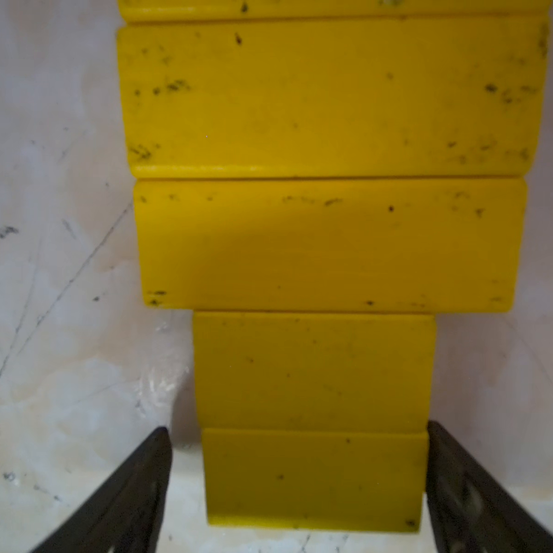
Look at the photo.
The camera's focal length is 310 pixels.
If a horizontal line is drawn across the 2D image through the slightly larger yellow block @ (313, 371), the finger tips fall below it.
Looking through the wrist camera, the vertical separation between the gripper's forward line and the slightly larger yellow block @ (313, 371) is 3.2 centimetres up.
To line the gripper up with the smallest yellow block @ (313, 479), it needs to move 0.7 centimetres to the right.
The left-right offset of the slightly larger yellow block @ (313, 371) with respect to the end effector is 0.7 centimetres to the right.
